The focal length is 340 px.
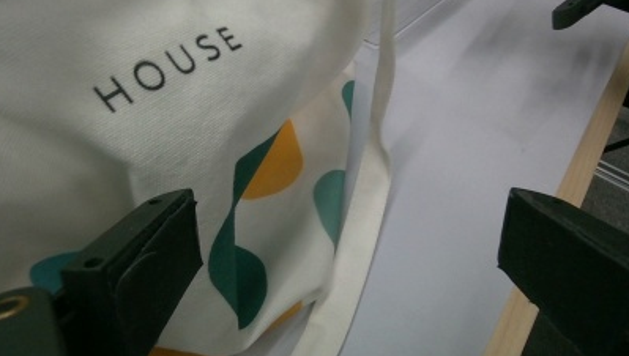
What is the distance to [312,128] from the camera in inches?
10.33

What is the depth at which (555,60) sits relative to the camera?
36.6cm

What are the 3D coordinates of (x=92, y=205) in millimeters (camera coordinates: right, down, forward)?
(-68, 8, 105)

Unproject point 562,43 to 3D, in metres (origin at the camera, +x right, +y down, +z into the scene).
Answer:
(0.281, -0.153, 0.386)

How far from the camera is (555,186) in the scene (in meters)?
0.272

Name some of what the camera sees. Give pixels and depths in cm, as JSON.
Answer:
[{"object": "printed cloth", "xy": [177, 150], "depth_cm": 11.2}]

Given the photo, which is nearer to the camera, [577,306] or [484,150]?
[577,306]

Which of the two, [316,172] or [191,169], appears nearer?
[191,169]

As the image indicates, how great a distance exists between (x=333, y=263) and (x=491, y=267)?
111 millimetres

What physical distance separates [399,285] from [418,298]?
1.4 centimetres

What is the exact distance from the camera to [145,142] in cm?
10.6

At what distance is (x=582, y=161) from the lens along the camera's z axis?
0.290m

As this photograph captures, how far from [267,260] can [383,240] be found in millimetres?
82

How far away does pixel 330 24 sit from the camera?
179 millimetres

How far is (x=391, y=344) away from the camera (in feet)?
0.647

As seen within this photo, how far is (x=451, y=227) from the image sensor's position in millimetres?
243

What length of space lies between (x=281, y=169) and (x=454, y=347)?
15.5cm
